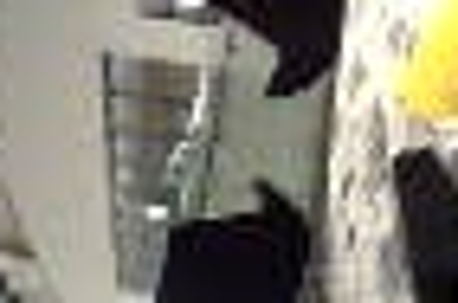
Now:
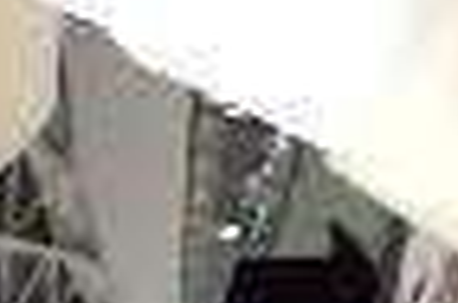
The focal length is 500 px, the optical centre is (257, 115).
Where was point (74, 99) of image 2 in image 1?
out of view
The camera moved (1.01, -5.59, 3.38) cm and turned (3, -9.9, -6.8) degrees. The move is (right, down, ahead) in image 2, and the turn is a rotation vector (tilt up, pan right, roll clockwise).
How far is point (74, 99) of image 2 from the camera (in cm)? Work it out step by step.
Same point in image 1: out of view, so can't triangulate
Depth ≈ 591.2 cm
